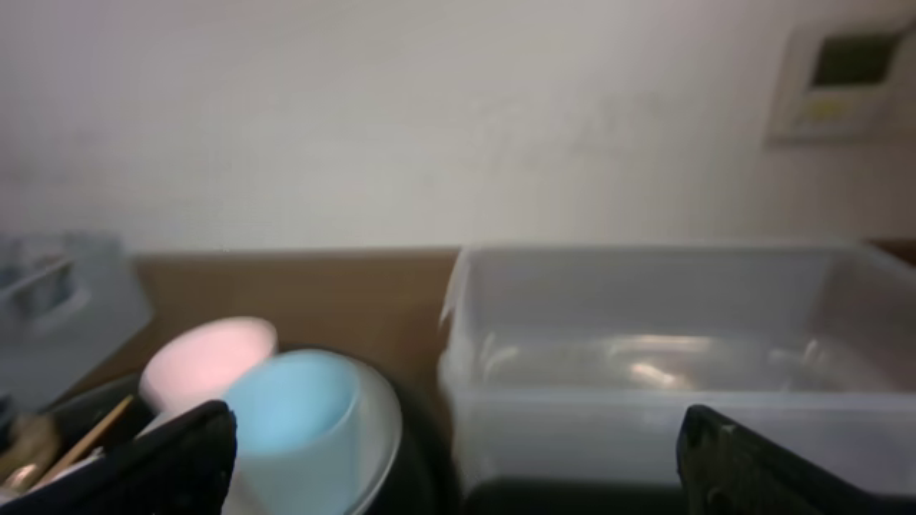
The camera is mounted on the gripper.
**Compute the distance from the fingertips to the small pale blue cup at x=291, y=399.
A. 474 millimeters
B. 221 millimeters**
B

